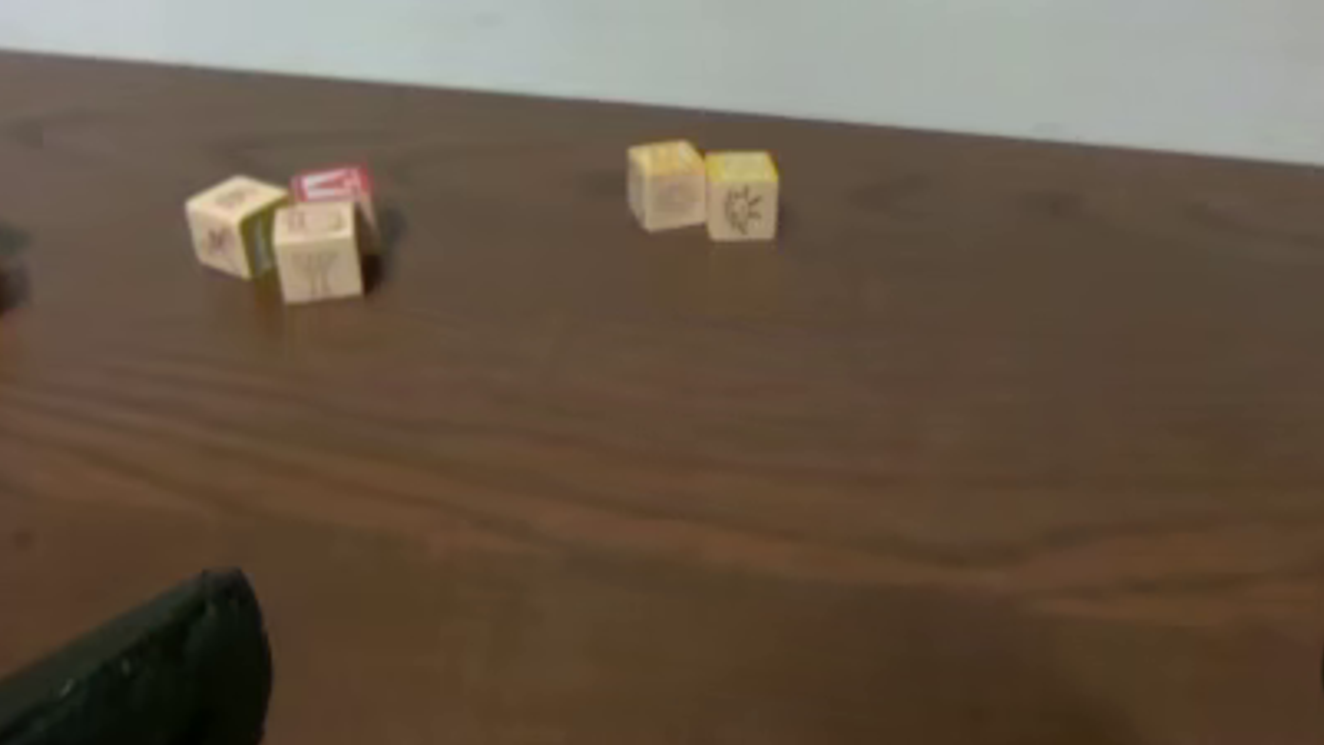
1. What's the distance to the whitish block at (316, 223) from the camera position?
0.421 meters
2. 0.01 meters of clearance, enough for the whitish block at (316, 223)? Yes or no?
no
